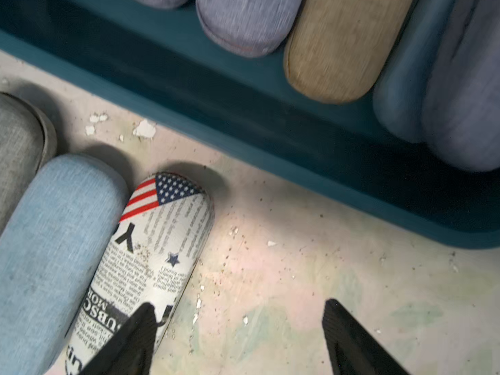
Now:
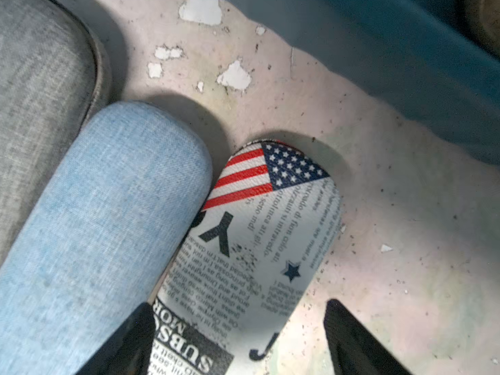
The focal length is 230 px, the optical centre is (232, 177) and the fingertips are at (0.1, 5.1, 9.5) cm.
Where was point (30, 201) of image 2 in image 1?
[2, 224]
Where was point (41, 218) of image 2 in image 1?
[8, 235]
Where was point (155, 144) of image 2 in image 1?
[79, 181]
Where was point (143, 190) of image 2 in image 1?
[71, 211]
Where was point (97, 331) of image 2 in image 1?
[45, 310]
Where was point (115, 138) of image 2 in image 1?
[54, 180]
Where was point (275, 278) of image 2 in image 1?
[161, 265]
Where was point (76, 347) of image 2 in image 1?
[32, 322]
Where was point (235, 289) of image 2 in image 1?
[137, 275]
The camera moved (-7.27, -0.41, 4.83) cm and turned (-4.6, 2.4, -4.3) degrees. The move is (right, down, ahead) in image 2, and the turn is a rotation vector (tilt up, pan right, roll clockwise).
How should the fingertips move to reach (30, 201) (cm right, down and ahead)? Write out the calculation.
Same point in image 1: (2, 224)
Lens distortion: small
With the camera's turn undone = (2, 224) rotated by (4.6, -2.4, 4.3) degrees = (-18, 188)
Shift in x = -18 - 30 = -48 px
Pixels from centre = -18 - 232 = -250 px
Depth = (focal length * move right - pixels from centre * move ahead) / shift = (230 * (-7.27) - (-250) * 4.83) / (-48) = (-1672.1 - (-1207.5)) / (-48) = -464.6 / (-48) = 9.7 cm
Right of the camera = (x - centre x) * depth / focal length = (30 - 232) * 9.7 / 230 = -8.5 cm
Down from the camera = (y - centre y) * depth / focal length = (201 - 177) * 9.7 / 230 = 1.0 cm
Offset = (right, down, depth) - fingertips = (-8.5, 1.0, 9.7) - (0.1, 5.1, 9.5) = (-8.6, -4.1, 0.2) cm
Between the fingers? no
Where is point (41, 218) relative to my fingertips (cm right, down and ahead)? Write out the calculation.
Same point in image 1: (8, 235)
Lens distortion: small
With the camera's turn undone = (8, 235) rotated by (4.6, -2.4, 4.3) degrees = (-11, 200)
Shift in x = -11 - 41 = -52 px
Pixels from centre = -11 - 232 = -243 px
Depth = (focal length * move right - pixels from centre * move ahead) / shift = (230 * (-7.27) - (-243) * 4.83) / (-52) = (-1672.1 - (-1173.69)) / (-52) = -498.41 / (-52) = 9.6 cm
Right of the camera = (x - centre x) * depth / focal length = (41 - 232) * 9.6 / 230 = -8.0 cm
Down from the camera = (y - centre y) * depth / focal length = (218 - 177) * 9.6 / 230 = 1.7 cm
Offset = (right, down, depth) - fingertips = (-8.0, 1.7, 9.6) - (0.1, 5.1, 9.5) = (-8.1, -3.4, 0.1) cm
Between the fingers? no
